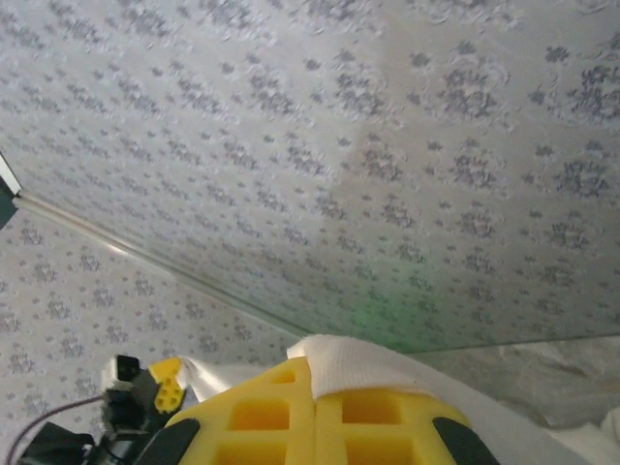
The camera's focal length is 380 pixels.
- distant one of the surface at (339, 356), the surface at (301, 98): The surface at (301, 98).
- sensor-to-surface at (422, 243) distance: 483 mm.
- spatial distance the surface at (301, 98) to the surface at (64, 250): 750 mm.
